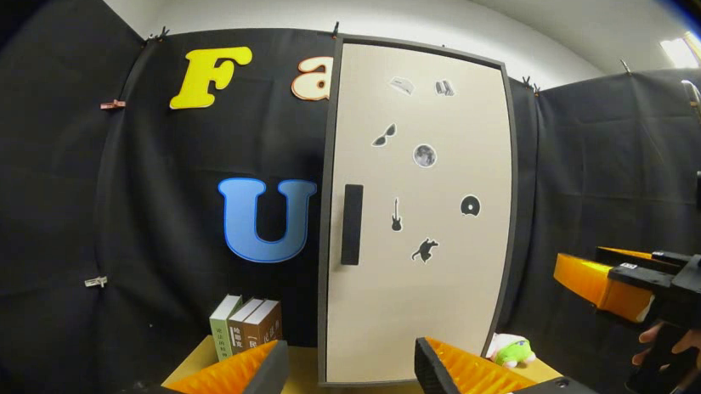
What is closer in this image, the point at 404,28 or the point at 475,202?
the point at 475,202

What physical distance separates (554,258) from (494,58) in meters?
1.23

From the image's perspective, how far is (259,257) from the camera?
2.845 feet

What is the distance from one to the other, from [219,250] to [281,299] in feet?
0.96

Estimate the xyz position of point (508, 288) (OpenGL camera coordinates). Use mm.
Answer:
(785, -495, -1106)

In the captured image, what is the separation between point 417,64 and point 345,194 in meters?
0.34

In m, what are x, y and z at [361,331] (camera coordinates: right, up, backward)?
(0.022, -0.294, -0.465)

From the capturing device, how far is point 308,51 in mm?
953

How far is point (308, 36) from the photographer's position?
0.95 metres

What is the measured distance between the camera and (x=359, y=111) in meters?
0.48

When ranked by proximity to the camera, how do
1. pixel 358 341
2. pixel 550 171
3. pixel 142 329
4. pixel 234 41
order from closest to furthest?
pixel 358 341
pixel 142 329
pixel 234 41
pixel 550 171

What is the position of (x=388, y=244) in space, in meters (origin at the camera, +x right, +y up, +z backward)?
(0.068, -0.095, -0.472)

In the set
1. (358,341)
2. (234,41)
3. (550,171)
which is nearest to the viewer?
(358,341)

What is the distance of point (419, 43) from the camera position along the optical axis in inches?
19.45

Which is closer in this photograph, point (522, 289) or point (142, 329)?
point (142, 329)

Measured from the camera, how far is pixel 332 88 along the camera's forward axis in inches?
19.16

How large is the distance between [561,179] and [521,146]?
12.78 inches

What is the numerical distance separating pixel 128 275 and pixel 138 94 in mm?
751

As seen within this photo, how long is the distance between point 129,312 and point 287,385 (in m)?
0.65

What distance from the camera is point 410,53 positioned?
491 millimetres

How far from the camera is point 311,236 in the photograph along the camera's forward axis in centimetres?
92.7

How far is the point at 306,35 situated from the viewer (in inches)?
37.38
